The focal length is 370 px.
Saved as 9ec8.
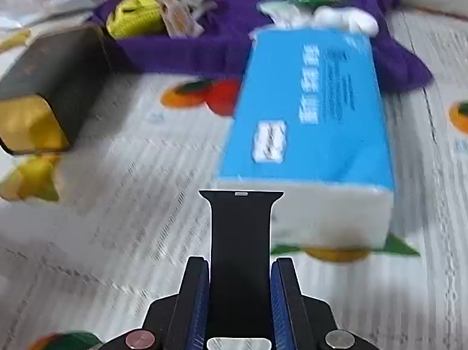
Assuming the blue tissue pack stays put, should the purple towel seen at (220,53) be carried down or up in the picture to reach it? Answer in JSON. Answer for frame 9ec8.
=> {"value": "down"}
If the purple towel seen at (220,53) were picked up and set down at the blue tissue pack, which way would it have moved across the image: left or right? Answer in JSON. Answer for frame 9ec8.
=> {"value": "right"}
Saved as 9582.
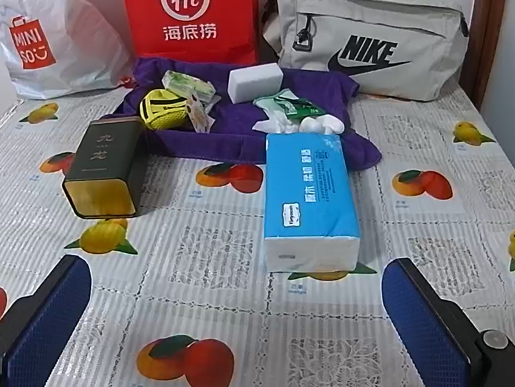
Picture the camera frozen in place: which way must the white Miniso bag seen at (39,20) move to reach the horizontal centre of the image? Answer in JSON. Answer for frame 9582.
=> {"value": "right"}
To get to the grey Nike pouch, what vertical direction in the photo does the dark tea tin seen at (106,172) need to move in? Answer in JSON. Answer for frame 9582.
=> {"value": "up"}
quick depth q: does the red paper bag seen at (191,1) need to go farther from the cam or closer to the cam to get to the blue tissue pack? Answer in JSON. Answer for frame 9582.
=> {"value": "closer"}
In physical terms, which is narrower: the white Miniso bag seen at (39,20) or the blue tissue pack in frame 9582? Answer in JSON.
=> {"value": "blue tissue pack"}
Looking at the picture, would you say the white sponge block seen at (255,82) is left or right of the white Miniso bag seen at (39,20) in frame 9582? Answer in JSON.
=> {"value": "right"}
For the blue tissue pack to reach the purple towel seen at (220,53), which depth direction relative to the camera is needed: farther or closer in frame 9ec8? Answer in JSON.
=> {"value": "farther"}
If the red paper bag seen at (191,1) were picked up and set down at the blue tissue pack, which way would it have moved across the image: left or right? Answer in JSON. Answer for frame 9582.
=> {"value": "right"}
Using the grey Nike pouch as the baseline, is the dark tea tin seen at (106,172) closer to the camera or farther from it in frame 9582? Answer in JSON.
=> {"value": "closer"}
